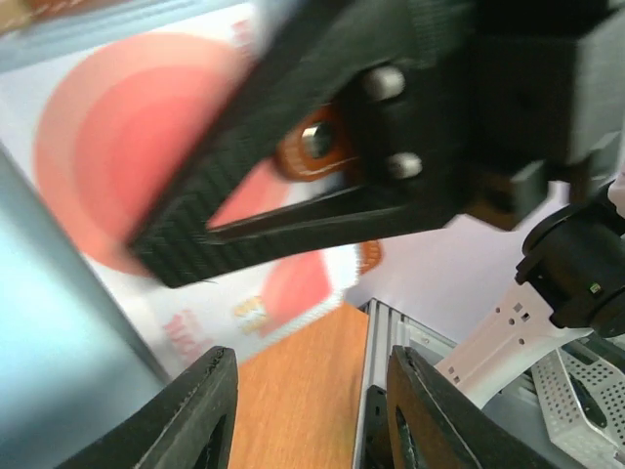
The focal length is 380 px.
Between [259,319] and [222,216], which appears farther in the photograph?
[259,319]

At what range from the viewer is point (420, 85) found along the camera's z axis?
0.256 feet

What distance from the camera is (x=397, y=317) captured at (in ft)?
2.564

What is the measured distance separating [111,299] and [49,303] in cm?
1.2

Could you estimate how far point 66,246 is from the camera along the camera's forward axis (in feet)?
0.248

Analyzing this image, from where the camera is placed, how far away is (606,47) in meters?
0.065

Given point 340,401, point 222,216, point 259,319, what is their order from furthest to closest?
point 340,401 > point 259,319 > point 222,216

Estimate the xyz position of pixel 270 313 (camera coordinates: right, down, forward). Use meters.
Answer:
(-0.012, 0.024, 0.112)

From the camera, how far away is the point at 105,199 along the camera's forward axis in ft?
0.247

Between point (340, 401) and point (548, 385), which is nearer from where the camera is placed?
point (340, 401)

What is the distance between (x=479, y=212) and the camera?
0.100 meters

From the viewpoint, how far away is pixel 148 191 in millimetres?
80

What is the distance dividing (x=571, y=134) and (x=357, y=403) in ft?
1.890

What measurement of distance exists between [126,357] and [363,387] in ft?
1.871

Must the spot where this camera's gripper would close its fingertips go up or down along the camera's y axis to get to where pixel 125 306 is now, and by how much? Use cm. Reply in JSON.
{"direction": "up", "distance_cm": 1.7}

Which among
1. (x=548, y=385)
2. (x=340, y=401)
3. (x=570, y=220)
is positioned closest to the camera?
(x=570, y=220)

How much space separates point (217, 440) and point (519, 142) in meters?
0.095

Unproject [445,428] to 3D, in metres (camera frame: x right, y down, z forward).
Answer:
(0.023, 0.033, 0.063)

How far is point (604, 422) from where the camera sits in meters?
0.762

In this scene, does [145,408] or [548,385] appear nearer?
[145,408]

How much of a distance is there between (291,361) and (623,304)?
421mm

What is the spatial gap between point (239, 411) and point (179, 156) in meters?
0.473

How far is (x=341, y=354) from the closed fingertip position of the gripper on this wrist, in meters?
0.571

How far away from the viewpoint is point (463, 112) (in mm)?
85

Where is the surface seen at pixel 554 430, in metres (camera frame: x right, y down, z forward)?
(0.451, 0.366, 0.697)

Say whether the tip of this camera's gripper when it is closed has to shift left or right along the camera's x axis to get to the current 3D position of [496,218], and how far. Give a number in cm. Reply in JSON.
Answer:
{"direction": "right", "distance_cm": 4.7}

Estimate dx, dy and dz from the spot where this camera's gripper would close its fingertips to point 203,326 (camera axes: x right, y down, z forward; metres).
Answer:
(-0.029, -0.009, 0.006)
